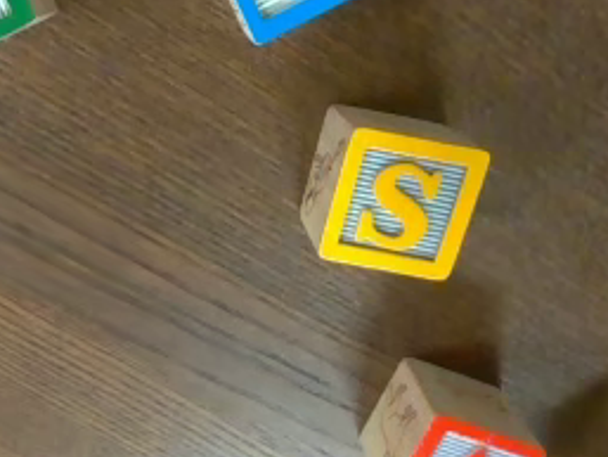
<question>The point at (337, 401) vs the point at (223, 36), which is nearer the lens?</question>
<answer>the point at (223, 36)</answer>
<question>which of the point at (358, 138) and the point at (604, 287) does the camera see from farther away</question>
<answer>the point at (604, 287)</answer>
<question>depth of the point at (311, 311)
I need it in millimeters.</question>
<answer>around 213 mm</answer>
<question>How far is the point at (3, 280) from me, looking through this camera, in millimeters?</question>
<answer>around 198 mm</answer>
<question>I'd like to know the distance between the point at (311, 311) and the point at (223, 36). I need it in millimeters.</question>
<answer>around 76 mm</answer>
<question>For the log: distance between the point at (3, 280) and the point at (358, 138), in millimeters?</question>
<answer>around 102 mm</answer>
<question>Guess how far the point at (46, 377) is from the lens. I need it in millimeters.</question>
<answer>around 209 mm</answer>
